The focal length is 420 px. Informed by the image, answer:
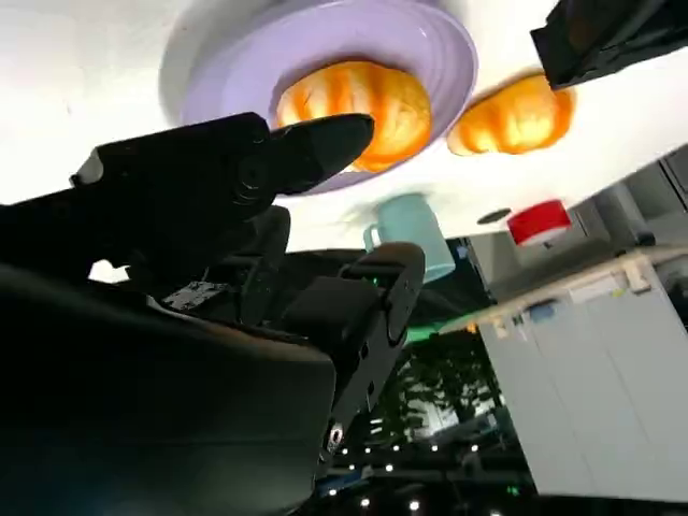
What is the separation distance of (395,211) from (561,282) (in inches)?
61.46

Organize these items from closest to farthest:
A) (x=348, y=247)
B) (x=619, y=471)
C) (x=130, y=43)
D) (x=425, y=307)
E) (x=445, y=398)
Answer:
(x=130, y=43) → (x=348, y=247) → (x=425, y=307) → (x=619, y=471) → (x=445, y=398)

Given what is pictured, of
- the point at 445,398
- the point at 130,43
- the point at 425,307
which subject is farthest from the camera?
the point at 445,398

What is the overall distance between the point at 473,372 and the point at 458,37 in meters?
4.256

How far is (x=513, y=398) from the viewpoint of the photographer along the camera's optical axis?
96.67 inches

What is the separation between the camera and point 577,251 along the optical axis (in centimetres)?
194.4

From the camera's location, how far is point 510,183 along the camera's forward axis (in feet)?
1.857

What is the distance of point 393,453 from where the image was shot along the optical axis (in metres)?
4.714

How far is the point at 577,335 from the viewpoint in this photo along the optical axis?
2.080 meters

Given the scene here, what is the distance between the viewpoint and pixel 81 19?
0.627 feet

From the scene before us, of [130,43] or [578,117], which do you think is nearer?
[130,43]

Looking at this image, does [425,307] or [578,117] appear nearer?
[578,117]

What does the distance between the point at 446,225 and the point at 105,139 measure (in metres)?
0.511

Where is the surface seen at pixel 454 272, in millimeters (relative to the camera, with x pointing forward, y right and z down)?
(1117, 290, 27)

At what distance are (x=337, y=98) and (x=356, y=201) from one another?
0.770 ft

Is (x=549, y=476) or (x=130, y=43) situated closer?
(x=130, y=43)

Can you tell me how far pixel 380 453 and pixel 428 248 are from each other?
15.818 feet

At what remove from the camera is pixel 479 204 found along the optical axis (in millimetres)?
615

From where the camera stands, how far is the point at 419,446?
4594 mm

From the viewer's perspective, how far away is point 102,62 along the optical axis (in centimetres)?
21.5

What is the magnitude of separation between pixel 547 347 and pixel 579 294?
1.399ft

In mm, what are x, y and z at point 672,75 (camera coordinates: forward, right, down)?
(403, 317, -181)

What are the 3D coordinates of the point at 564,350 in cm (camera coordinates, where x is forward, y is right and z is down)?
(215.0, 113.0, 45.7)
